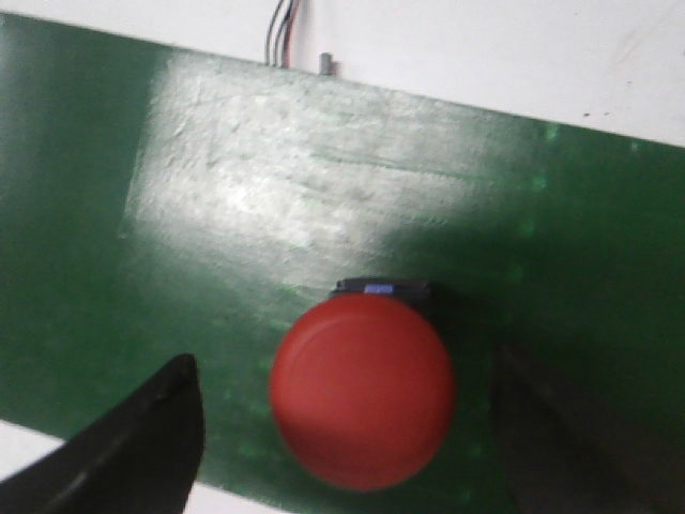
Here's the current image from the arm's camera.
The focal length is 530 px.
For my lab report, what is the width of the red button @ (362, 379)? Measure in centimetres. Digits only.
3.7
